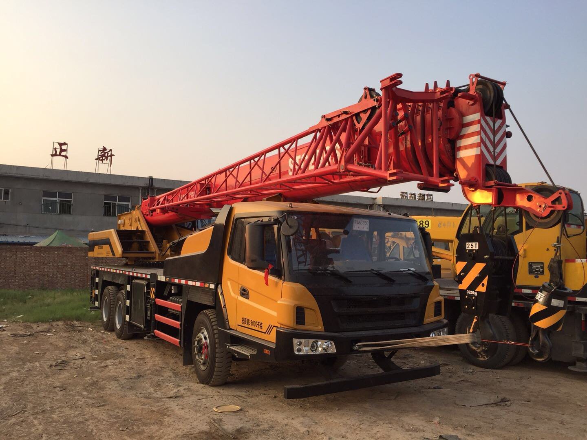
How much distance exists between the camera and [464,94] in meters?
5.43

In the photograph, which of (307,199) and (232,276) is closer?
(232,276)

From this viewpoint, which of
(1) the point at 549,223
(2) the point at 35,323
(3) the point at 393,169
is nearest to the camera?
(3) the point at 393,169

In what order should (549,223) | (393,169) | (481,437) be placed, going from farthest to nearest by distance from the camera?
(549,223), (393,169), (481,437)

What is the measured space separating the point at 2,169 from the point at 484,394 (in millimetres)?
28034

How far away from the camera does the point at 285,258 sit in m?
5.14

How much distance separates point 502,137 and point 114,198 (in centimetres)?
2722

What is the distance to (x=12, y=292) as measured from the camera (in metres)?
17.2

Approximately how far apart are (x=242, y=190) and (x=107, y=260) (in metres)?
6.63

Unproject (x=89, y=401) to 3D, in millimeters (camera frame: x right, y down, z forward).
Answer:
(-2410, 2145, 5676)

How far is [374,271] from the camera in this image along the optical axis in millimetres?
5430

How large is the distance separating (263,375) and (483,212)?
4.96 meters

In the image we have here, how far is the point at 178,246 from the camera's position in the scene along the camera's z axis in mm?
8781

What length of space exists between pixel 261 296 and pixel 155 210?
6.68 metres

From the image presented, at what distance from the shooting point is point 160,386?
21.0 ft

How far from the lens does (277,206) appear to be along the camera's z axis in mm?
5598

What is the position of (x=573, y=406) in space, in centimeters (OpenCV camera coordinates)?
(334, 223, 573)

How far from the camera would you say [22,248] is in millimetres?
19406

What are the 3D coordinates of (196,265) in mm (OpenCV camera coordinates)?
(-1340, 627, 6625)

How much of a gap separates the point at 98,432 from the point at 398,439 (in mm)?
2899

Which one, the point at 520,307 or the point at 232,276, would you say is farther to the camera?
the point at 520,307

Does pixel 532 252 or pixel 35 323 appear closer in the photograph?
pixel 532 252

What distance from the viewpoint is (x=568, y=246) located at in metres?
7.54
